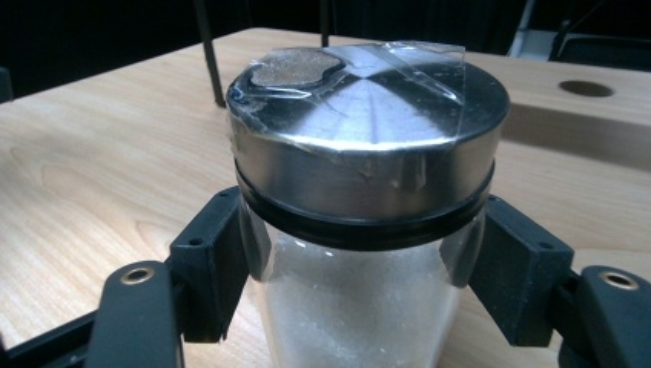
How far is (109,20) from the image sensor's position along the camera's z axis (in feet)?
3.359

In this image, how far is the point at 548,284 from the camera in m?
0.068

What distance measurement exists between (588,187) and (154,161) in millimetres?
363

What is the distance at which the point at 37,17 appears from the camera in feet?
2.859

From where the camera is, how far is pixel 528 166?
0.279 m

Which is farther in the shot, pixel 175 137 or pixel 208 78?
pixel 208 78

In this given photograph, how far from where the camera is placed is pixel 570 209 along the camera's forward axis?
9.25 inches

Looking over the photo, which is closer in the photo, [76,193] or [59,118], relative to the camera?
[76,193]

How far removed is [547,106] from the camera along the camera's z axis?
369 mm

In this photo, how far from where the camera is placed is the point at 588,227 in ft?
0.721

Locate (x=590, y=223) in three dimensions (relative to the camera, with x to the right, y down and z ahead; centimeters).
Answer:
(17.9, 2.6, 22.3)

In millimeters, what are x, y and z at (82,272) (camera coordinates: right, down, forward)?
(-147, 53, 200)

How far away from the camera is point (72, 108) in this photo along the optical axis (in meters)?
0.408

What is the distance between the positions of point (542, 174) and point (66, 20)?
120.8cm

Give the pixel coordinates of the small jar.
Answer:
[361,230]

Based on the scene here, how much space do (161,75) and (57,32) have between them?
2.295ft

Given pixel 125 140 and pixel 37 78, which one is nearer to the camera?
pixel 125 140

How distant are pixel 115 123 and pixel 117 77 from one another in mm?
177

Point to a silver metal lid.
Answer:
(369, 100)
